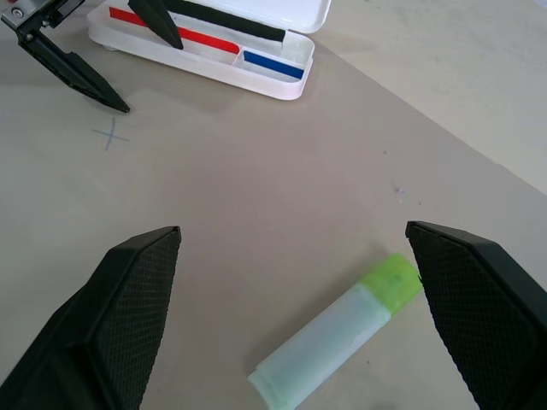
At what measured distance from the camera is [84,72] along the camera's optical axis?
23.4 centimetres

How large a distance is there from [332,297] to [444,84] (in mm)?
286

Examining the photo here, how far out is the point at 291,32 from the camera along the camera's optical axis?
0.33m

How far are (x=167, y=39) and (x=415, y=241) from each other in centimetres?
25.1

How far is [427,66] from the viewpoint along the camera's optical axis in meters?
0.38

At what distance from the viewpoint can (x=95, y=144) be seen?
23.3 cm

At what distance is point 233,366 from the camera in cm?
16.4

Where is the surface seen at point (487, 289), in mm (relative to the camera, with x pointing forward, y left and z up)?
(67, -44, -17)

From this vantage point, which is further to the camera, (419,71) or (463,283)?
(419,71)

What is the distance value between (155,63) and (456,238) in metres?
0.28

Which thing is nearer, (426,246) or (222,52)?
(426,246)

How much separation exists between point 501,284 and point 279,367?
0.12 metres

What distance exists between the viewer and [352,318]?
0.573 feet

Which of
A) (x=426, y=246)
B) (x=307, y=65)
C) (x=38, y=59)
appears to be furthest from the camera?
(x=307, y=65)

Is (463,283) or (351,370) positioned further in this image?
(351,370)

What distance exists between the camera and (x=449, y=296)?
0.263ft

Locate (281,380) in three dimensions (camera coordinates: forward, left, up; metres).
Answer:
(0.156, -0.006, -0.081)

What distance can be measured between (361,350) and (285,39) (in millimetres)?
284

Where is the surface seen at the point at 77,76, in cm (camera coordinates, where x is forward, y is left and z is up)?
(23.3, 13.4, 9.0)

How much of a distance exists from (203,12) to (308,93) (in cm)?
13.5

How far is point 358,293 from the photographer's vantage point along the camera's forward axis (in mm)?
184

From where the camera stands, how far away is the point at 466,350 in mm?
74

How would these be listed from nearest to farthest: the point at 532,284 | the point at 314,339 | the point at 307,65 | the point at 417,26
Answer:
the point at 532,284, the point at 314,339, the point at 307,65, the point at 417,26
